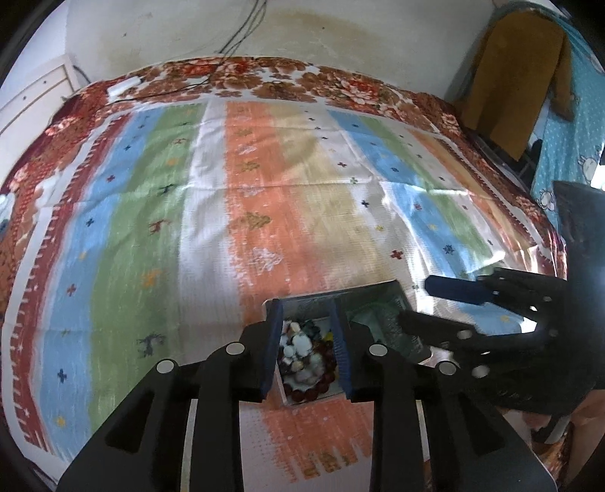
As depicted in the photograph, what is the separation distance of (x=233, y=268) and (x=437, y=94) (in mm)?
1459

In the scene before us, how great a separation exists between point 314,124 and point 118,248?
528 millimetres

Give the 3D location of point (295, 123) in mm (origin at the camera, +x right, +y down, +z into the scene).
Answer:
(-27, -324, 531)

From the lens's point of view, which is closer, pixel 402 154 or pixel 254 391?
pixel 254 391

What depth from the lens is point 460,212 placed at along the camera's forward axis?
1.536 feet

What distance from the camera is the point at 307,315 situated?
22.9 centimetres

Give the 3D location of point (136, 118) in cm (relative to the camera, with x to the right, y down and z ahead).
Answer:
(-46.3, -35.8, 43.0)

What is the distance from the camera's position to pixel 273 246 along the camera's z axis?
0.30m

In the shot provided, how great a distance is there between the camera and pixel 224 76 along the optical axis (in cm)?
64.3

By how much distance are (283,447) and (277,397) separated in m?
0.05

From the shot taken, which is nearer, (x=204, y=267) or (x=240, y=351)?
(x=240, y=351)

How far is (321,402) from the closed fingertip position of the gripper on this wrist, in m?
0.13

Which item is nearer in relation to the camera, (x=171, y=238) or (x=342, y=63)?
(x=171, y=238)

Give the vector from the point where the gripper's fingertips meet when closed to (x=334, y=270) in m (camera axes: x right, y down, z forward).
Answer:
(0.036, -0.008, 0.164)

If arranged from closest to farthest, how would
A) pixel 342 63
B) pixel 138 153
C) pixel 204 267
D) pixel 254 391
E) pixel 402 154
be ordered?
pixel 254 391 < pixel 204 267 < pixel 138 153 < pixel 402 154 < pixel 342 63

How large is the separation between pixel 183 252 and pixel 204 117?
1.340ft

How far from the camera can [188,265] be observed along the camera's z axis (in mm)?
247

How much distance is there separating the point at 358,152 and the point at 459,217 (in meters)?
0.28

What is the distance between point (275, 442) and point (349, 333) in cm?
16.0

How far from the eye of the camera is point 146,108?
0.47 metres

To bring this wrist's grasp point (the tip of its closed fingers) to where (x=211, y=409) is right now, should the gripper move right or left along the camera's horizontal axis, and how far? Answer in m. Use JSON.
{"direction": "left", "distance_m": 0.026}

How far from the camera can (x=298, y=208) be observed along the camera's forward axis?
0.35 metres

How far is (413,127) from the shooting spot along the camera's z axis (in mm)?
798

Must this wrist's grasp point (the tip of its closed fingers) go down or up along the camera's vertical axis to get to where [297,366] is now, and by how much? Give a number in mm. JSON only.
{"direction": "down", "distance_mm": 73}

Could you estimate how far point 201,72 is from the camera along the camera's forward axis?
0.63 metres

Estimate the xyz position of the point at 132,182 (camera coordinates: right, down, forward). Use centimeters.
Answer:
(-29.7, -11.5, 30.2)

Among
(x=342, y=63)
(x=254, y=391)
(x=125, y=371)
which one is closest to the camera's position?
(x=254, y=391)
